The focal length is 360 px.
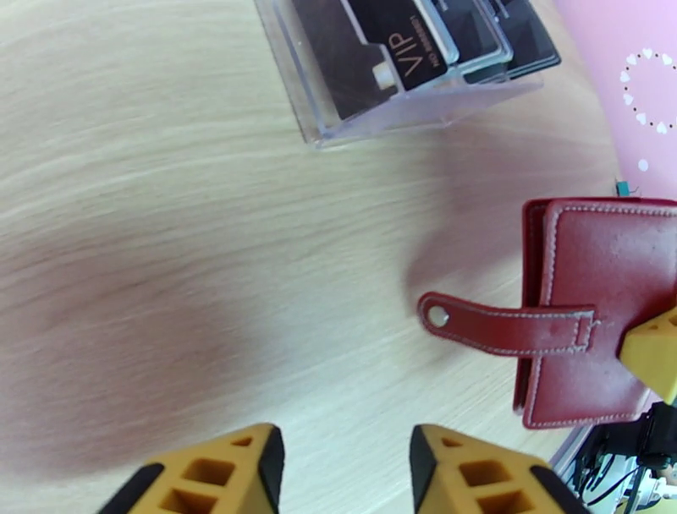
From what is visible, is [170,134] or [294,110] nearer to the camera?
[170,134]

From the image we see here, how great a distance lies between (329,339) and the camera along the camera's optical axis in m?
0.146

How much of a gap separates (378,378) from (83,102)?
175mm

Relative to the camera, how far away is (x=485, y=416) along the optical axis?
0.197 m

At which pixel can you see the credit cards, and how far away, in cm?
(398, 51), 12.1 cm

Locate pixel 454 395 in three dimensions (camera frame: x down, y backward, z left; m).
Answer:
(0.073, -0.182, -0.063)

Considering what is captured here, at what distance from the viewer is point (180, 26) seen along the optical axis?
4.64 inches

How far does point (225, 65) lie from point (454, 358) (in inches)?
7.27

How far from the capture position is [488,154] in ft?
0.702

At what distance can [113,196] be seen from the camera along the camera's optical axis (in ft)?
0.347

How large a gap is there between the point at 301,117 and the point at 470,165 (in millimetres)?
111

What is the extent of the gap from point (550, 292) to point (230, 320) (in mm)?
120

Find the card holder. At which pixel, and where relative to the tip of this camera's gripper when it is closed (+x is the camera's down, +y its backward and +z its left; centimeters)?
[592,314], offset (-2.9, -2.1, -9.6)

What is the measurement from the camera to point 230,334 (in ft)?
0.412

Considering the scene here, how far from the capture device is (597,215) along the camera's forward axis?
4.09 inches

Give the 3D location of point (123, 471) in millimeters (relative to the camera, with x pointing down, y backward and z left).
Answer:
(79, -97, 83)

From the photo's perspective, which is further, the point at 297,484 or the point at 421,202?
the point at 421,202

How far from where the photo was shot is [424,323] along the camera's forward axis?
15.3 cm
